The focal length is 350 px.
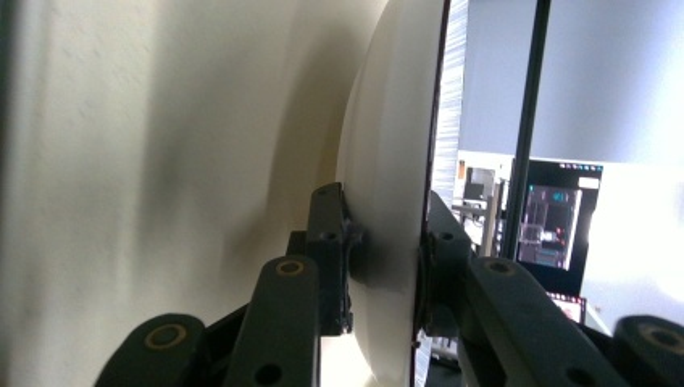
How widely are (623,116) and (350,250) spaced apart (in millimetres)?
2276

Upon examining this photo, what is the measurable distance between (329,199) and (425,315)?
38 millimetres

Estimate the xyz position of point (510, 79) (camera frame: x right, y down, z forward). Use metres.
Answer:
(0.900, -0.607, 1.843)

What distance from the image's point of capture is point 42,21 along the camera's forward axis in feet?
0.212

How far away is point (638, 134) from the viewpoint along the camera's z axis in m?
1.799

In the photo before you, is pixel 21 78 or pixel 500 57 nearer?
pixel 21 78

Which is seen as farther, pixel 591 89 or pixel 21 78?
pixel 591 89

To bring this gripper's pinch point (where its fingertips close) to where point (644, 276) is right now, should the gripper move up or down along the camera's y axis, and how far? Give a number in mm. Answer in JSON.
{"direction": "down", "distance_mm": 493}

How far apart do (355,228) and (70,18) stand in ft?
0.242

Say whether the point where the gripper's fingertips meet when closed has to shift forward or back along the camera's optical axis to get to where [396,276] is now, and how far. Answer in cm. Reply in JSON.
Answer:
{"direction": "back", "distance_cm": 3.0}

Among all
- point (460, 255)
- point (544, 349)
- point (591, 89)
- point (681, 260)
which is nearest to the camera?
point (544, 349)

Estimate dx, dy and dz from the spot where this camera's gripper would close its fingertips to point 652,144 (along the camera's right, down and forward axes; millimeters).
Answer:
(1607, -268, 1687)

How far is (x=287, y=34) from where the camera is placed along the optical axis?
0.415ft

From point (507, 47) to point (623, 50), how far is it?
53.6 centimetres

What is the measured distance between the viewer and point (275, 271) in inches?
2.77

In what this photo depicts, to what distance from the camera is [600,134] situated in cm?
183.8

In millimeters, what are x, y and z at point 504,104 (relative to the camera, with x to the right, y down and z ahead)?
(883, -488, 1881)

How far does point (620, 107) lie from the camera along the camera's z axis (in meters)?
1.779

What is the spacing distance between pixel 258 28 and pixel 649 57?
227.6cm

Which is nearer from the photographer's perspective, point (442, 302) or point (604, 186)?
point (442, 302)

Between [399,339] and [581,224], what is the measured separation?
2.501 m

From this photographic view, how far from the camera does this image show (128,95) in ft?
0.262

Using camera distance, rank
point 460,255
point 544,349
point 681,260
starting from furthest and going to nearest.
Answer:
point 681,260 → point 460,255 → point 544,349

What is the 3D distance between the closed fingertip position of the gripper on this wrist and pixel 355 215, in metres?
0.025

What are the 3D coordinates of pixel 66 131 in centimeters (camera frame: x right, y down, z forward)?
(-5.5, -1.3, 7.0)

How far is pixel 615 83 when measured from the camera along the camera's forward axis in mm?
1753

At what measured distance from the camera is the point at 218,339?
63 millimetres
